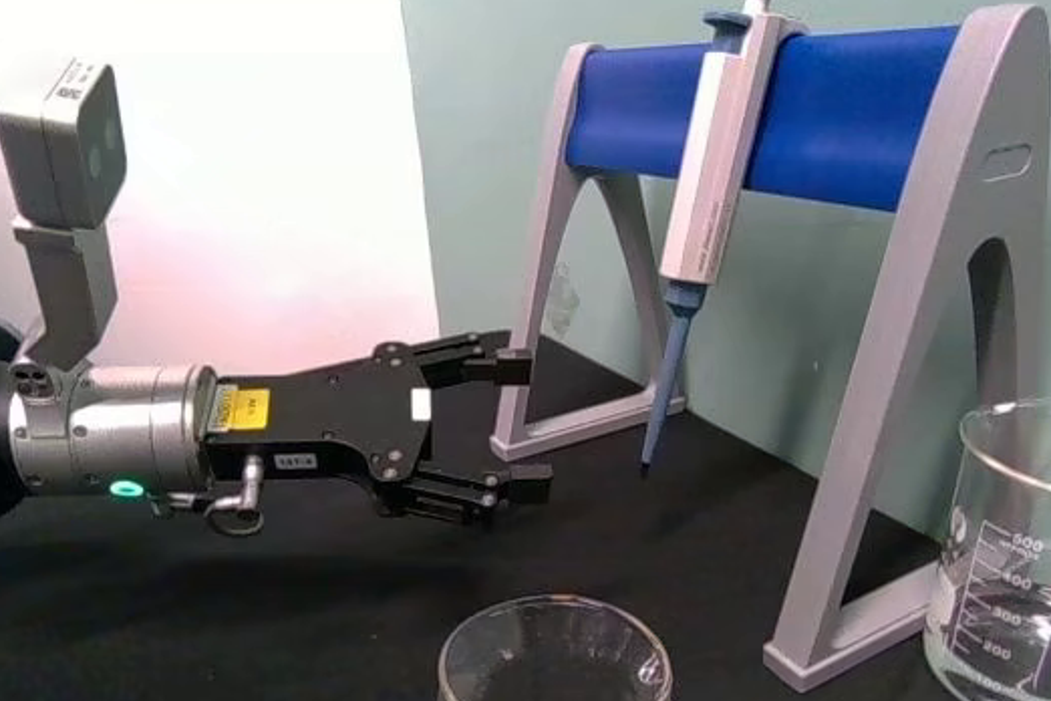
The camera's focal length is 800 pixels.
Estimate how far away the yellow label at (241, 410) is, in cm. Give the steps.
Real size ≈ 2.2 cm
Endpoints: (217, 409), (268, 412)
Apparent size = √((268 − 217)² + (412 − 409)²) = 51 px
Distance = focal length × real size ÷ apparent size = 800 × 2.2 ÷ 51 = 34.5 cm
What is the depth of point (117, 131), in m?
0.27
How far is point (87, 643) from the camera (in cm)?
41.5
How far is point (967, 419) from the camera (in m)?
0.34
